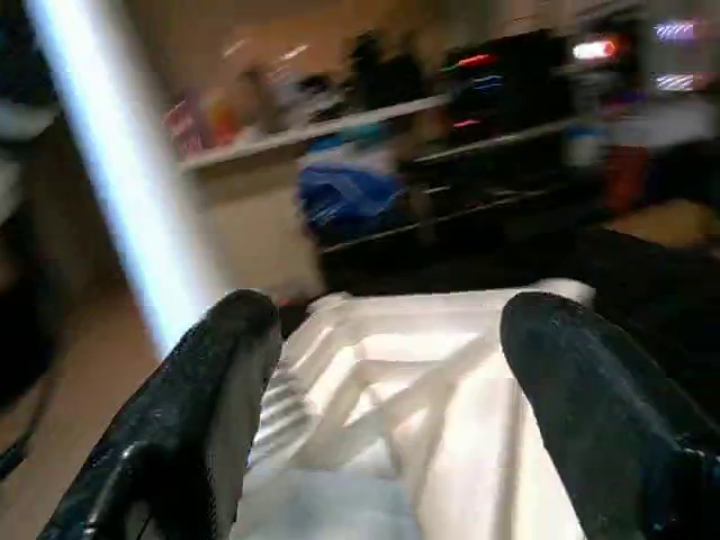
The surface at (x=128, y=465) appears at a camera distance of 5.1cm.
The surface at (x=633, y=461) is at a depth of 6.3cm.
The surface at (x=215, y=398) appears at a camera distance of 6.2cm.
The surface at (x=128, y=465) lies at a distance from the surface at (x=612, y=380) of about 7.0cm.
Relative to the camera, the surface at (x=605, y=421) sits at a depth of 7.0cm.
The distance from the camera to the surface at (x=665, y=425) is 6.0cm.
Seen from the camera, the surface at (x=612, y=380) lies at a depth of 7.0cm.
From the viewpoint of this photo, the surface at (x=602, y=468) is 7.1cm away.
